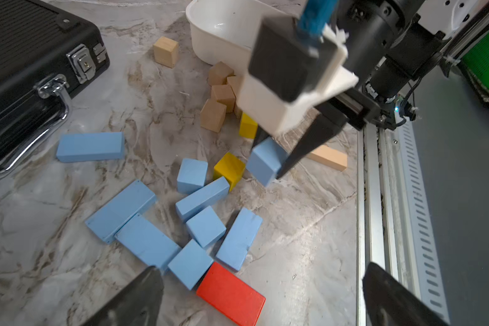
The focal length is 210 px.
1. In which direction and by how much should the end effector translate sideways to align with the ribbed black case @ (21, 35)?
Left 10.6 in.
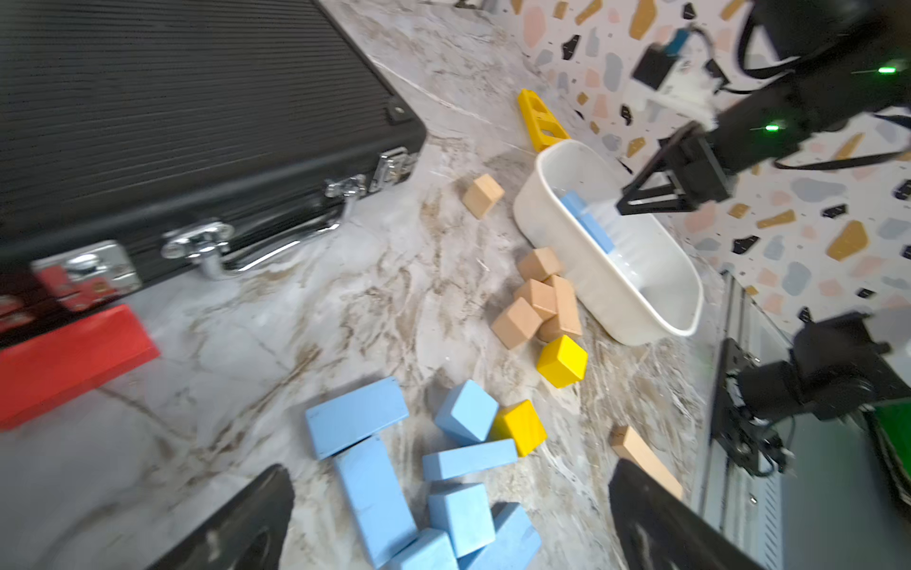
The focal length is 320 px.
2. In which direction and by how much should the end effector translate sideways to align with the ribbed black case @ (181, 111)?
Left 6.1 in.
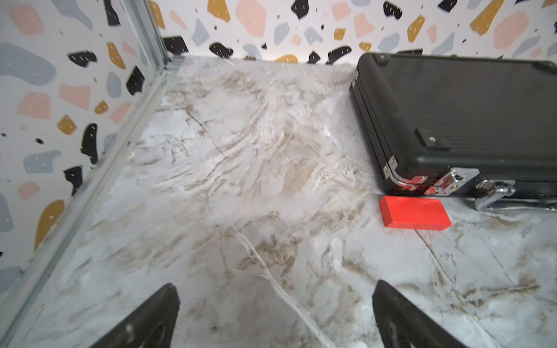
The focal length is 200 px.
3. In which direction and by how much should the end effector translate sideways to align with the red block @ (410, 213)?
Right 5.5 in.
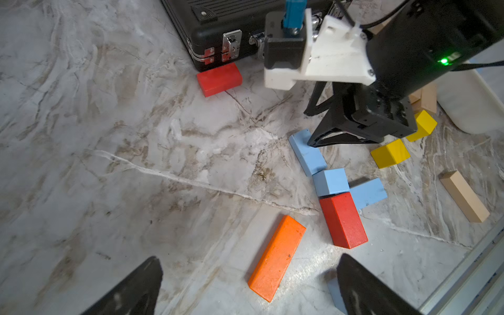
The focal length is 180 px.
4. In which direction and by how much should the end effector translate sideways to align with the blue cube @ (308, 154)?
Right 3.3 in.
